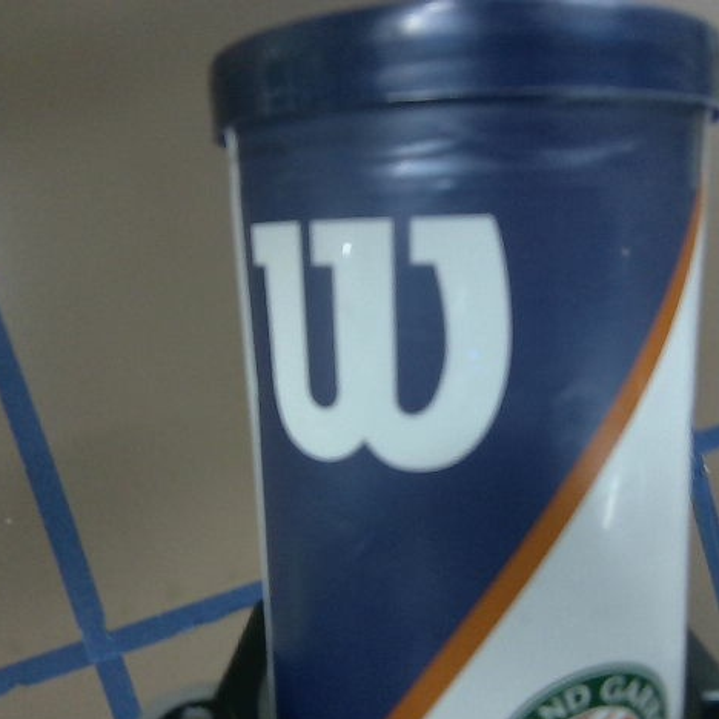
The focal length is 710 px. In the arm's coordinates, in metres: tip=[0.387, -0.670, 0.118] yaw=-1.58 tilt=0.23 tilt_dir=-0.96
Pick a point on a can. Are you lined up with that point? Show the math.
Can: at (467, 188)
Spot straight below the gripper: (381, 529)
Gap right in the picture ≈ -0.017 m, after correcting for the viewing angle (in raw pixels, the point is right of the landing spot)
Gap up in the picture ≈ 0.077 m
Picture right, in the arm's axes = (cos(yaw), sin(yaw)) = (cos(-1.58), sin(-1.58)) = (-0.009, -1.000)
Picture up, in the arm's axes = (-sin(yaw), cos(yaw)) = (1.000, -0.009)
Move = gap right × picture right + gap up × picture up = -0.017 × (-0.009, -1.000) + 0.077 × (1.000, -0.009) = (0.077, 0.016) m
New position = tip + move = (0.387, -0.670) + (0.077, 0.016) = (0.464, -0.654) m
Distance to move = √(0.077² + 0.016²) = 0.079 m
Lined up (within 0.02 m)? 0.079 ≥ 0.02, so no
